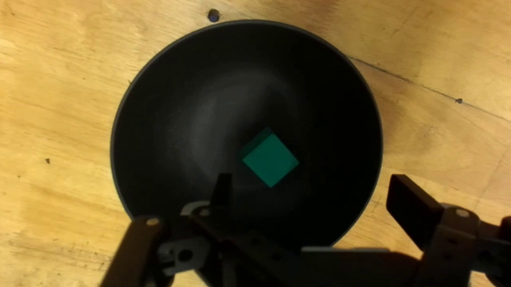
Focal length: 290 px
The camera depth at the blue block is 222 millimetres.
The camera depth at the black bowl is 205 millimetres.
The real-world width of the blue block is close to 39 millimetres.
